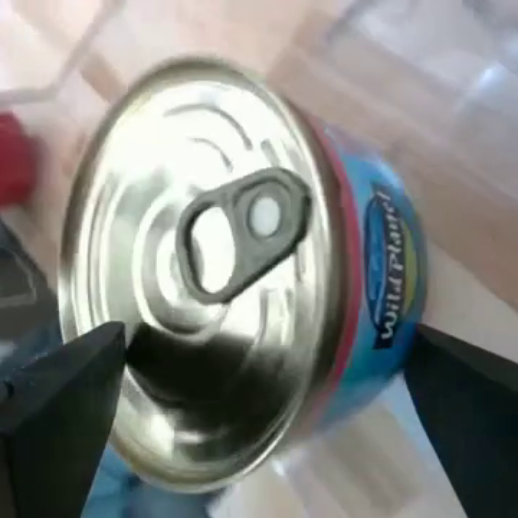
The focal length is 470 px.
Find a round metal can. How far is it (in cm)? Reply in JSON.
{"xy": [243, 249], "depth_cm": 9.2}
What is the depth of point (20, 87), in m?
0.264
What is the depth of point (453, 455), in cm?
8.5
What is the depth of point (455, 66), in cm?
14.1
